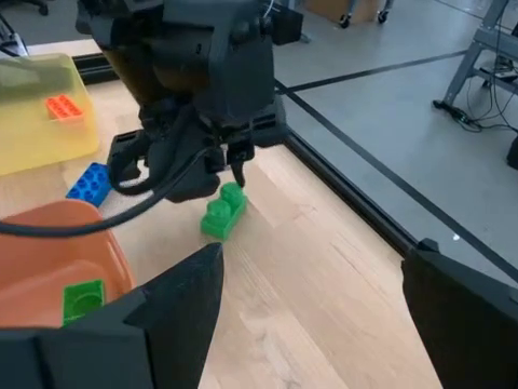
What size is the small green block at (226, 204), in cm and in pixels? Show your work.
True size ~ 6.5 cm
Edges: (212, 234), (237, 184)
Apparent size = sqrt((237 - 212)**2 + (234 - 184)**2) = 56 px
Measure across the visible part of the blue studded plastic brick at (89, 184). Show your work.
True size ~ 3.7 cm
Edges: (80, 177), (105, 197)
Apparent size = sqrt((105 - 80)**2 + (197 - 177)**2) = 32 px
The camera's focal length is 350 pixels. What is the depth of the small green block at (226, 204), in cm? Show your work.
Depth = focal length * true size / apparent size = 350 * 6.5 / 56 = 40.6 cm
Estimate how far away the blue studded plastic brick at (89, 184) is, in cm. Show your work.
Depth = focal length * true size / apparent size = 350 * 3.7 / 32 = 40.5 cm
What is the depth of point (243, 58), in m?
0.224
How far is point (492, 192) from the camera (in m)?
1.906
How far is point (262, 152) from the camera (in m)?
0.524
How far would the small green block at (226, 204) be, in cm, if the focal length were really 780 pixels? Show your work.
Depth = focal length * true size / apparent size = 780 * 6.5 / 56 = 90.5 cm
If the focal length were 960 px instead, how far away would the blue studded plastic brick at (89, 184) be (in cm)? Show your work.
Depth = focal length * true size / apparent size = 960 * 3.7 / 32 = 111.0 cm
